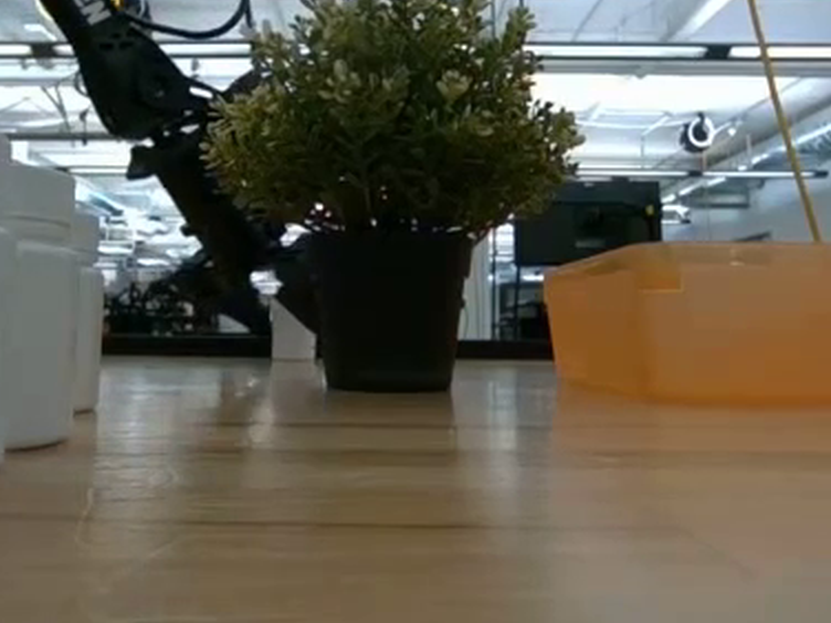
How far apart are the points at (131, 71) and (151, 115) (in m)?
0.036
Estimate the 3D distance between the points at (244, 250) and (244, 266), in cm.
1.3
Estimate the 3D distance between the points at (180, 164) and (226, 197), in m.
0.046
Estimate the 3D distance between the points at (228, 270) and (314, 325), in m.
0.089
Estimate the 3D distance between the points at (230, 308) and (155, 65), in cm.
23.2
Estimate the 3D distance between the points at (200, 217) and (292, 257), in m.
0.090
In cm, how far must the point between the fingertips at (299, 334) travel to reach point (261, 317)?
4.4
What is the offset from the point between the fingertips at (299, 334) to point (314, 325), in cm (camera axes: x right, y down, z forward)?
1.8, -1.3, -4.6
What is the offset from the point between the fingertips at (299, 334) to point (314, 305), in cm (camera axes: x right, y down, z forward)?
1.9, -3.1, -5.0
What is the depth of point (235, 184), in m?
0.607
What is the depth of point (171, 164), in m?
0.577
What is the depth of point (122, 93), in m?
0.545
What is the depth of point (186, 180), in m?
0.582
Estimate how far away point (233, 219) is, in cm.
60.2
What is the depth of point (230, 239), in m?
0.606
